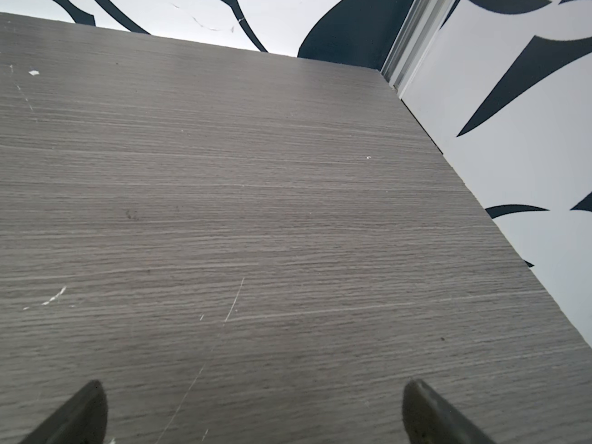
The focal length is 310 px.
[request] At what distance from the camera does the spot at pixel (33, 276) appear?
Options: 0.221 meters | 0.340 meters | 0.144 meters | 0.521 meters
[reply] 0.144 meters
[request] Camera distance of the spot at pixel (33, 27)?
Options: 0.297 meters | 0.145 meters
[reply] 0.297 meters
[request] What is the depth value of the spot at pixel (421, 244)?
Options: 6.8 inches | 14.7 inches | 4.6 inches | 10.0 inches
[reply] 10.0 inches
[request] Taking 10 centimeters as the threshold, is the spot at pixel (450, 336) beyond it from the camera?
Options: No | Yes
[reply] Yes
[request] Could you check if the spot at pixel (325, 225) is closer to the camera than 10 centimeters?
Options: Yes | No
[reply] No
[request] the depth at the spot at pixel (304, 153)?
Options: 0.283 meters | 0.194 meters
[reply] 0.283 meters
